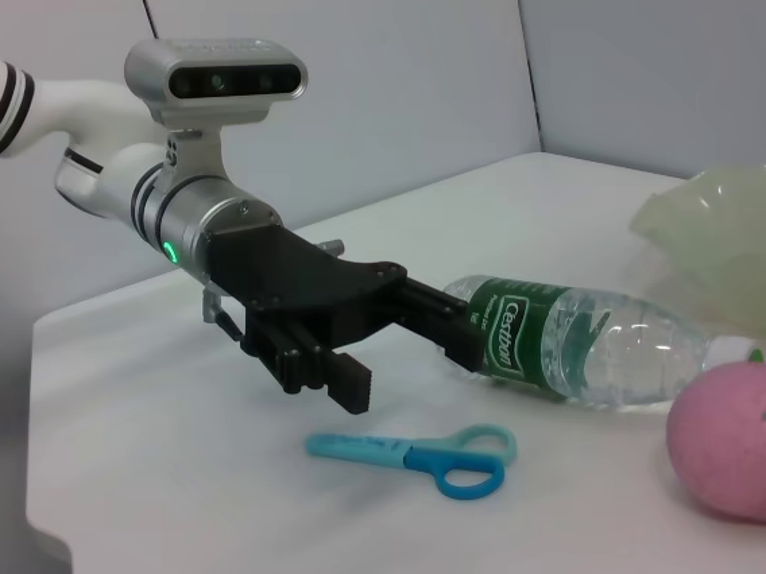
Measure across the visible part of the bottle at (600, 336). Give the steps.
Actual size ≈ 5.9 cm
Edge pixels: (592, 402), (607, 293)
Size in the image = √((607 − 592)² + (402 − 293)²) = 110 px
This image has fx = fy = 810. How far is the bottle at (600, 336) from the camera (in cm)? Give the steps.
Distance = focal length × actual size / size in the image = 810 × 5.9 / 110 = 43.4 cm
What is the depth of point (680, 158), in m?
0.780
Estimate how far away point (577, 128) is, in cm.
92.6
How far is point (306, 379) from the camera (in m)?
0.345
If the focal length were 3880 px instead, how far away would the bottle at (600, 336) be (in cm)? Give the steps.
Distance = focal length × actual size / size in the image = 3880 × 5.9 / 110 = 208.1 cm
